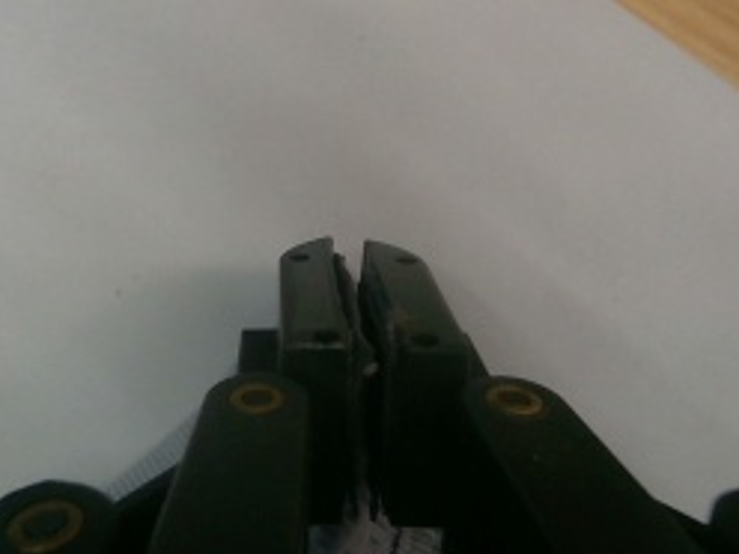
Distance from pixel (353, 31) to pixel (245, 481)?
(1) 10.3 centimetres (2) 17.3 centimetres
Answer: (1)
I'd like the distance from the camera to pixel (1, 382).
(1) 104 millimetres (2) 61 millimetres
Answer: (1)
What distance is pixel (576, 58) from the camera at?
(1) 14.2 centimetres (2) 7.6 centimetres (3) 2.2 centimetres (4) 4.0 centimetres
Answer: (1)
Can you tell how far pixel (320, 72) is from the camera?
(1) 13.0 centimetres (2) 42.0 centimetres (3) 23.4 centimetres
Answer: (1)
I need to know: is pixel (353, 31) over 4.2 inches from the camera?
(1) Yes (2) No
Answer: (1)
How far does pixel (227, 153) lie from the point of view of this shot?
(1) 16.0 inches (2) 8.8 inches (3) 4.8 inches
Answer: (3)
